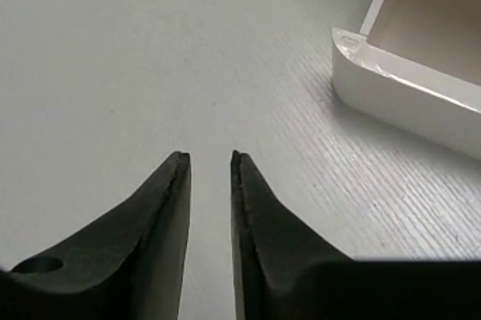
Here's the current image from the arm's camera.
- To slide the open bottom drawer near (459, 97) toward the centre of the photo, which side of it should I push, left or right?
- Right
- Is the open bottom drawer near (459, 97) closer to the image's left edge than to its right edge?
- No
